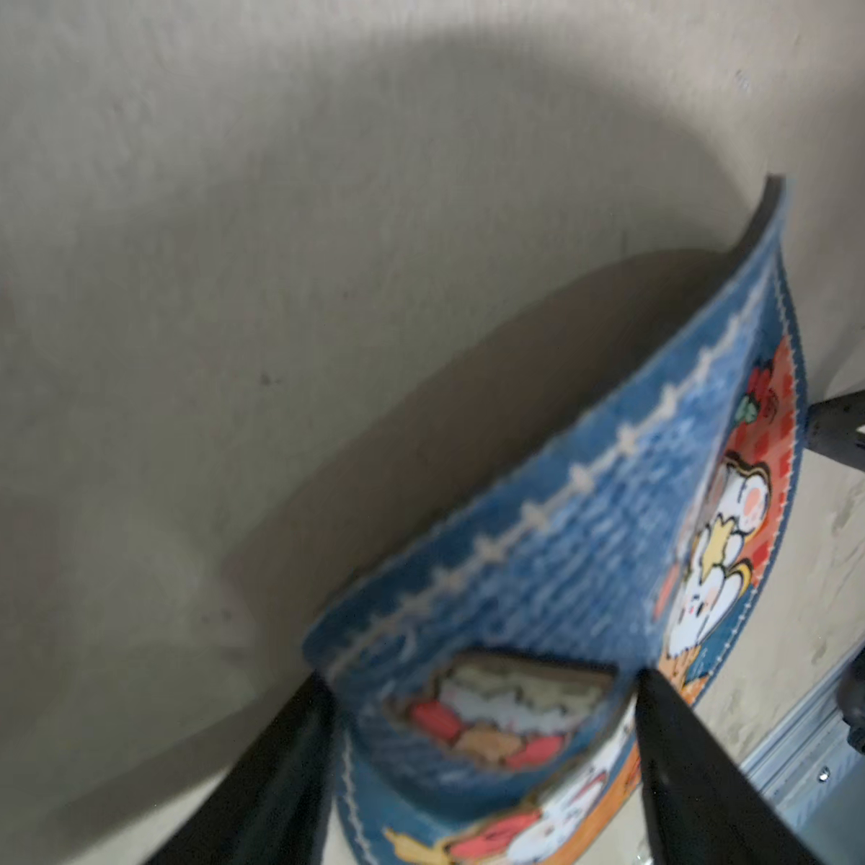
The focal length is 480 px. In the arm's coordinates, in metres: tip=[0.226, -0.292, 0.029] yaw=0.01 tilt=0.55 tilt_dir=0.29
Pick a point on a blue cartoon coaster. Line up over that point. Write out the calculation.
Blue cartoon coaster: pixel (595, 571)
Spot straight below the gripper: (506, 695)
Error right in the picture ≈ 0.007 m
Error up in the picture ≈ 0.033 m
Picture right, in the arm's axes = (cos(yaw), sin(yaw)) = (cos(0.01), sin(0.01)) = (1.000, 0.010)
Picture up, in the arm's axes = (-sin(yaw), cos(yaw)) = (-0.010, 1.000)
Move = error right × picture right + error up × picture up = 0.007 × (1.000, 0.010) + 0.033 × (-0.010, 1.000) = (0.007, 0.033) m
New position = tip + move = (0.226, -0.292) + (0.007, 0.033) = (0.233, -0.259) m
Distance to move = √(0.007² + 0.033²) = 0.034 m
Lined up before the move (within 0.02 m)? 0.034 ≥ 0.02, so no
